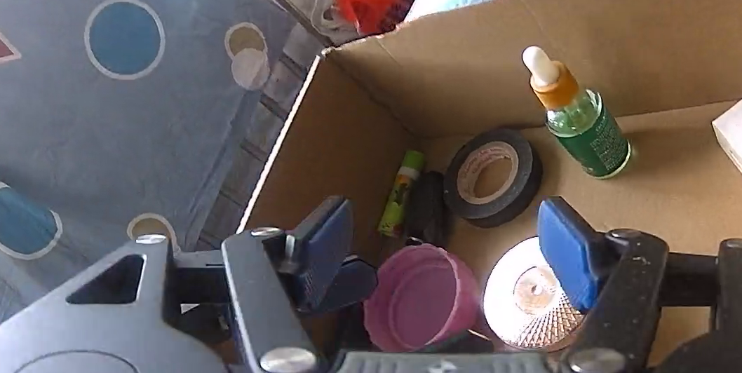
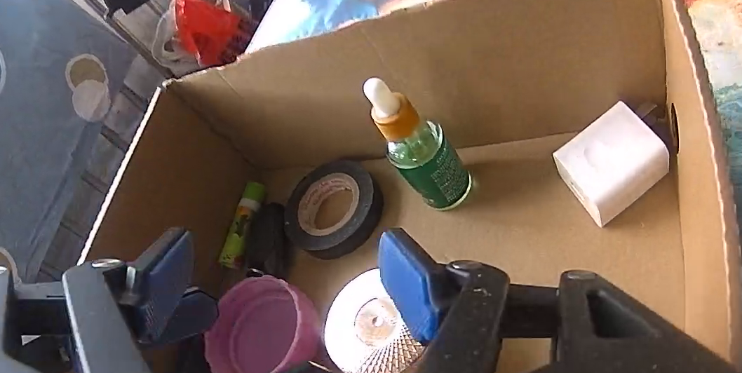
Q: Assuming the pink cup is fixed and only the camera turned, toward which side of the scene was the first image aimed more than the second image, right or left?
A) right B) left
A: B) left
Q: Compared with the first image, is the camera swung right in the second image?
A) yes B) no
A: A) yes
